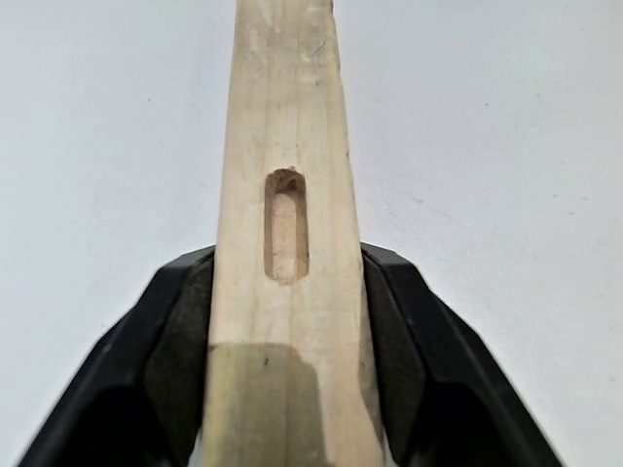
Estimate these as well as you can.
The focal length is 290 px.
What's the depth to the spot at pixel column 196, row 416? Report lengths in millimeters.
67 mm
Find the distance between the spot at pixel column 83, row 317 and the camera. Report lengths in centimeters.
10.2 cm
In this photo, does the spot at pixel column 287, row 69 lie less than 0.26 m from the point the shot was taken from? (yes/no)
Yes
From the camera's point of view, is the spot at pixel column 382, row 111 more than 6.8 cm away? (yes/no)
Yes
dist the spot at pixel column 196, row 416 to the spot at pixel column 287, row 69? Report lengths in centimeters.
11.0 cm
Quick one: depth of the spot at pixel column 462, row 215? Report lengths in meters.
0.109 m
